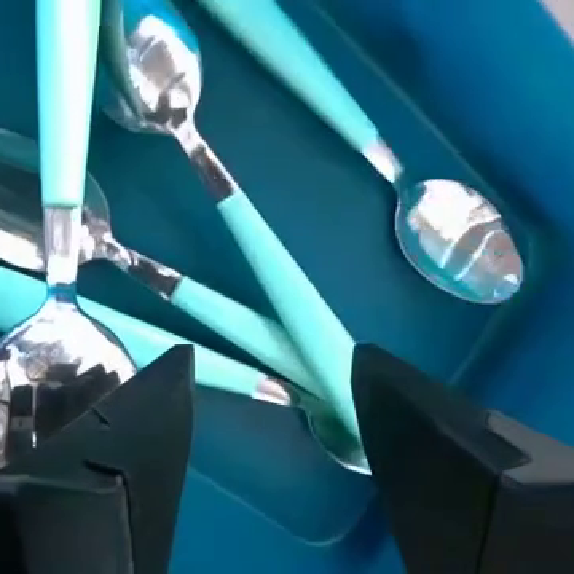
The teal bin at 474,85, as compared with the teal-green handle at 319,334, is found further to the right in the image.
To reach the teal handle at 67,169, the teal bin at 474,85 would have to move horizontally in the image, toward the left.
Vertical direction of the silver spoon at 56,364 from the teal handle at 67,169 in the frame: down
